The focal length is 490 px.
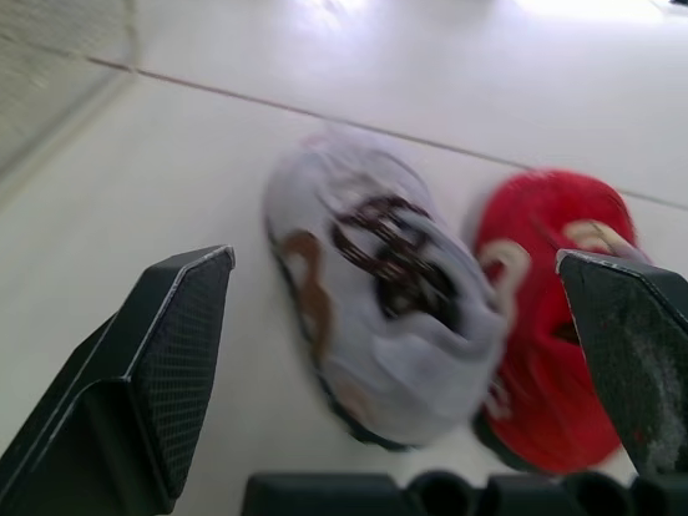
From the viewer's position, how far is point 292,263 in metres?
0.177

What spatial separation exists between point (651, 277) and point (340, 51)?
299 millimetres

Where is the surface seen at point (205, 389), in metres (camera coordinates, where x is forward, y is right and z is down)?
(0.085, -0.024, 0.023)

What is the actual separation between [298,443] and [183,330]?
3.68 inches

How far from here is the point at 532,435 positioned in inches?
6.20

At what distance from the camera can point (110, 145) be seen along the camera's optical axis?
0.783 feet

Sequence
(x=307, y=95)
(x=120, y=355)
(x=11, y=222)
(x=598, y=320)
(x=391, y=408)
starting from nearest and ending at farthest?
(x=120, y=355), (x=598, y=320), (x=391, y=408), (x=11, y=222), (x=307, y=95)

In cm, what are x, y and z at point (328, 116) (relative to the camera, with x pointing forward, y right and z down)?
(27.9, -0.9, -8.1)

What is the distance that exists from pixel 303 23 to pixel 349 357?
0.294 m

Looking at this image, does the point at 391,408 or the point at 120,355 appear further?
the point at 391,408

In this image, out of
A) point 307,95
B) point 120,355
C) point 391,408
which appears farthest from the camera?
point 307,95

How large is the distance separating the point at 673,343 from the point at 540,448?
0.103m

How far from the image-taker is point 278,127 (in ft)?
0.869

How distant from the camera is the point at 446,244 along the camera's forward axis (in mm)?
152

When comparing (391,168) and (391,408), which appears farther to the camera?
(391,168)

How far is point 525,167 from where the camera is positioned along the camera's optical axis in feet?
0.891

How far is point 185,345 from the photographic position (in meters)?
0.076

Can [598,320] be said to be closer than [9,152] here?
Yes

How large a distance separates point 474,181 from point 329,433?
0.157 m

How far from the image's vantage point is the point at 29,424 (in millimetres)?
56

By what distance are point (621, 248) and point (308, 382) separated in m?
0.128

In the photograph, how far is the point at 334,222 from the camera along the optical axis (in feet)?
0.555

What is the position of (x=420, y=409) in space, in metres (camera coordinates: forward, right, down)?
(0.140, 0.022, 0.043)
